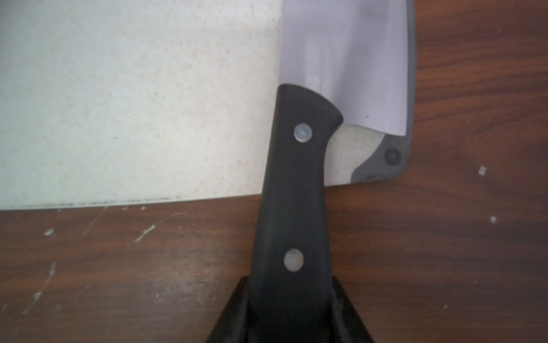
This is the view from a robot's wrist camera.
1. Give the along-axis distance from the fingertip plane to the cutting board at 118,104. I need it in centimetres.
4.1 centimetres or so.
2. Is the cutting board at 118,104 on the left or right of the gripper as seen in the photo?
Going by the photo, left.
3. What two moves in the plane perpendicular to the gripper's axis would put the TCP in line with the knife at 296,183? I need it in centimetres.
The alignment correction needed for the knife at 296,183 in the gripper's own frame is 0.6 centimetres to the right and 4.9 centimetres up.
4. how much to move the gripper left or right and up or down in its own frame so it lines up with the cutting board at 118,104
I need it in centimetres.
Shift 8.5 centimetres to the left and 7.3 centimetres up.
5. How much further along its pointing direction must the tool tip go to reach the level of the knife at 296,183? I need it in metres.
Something like 0.006 metres.
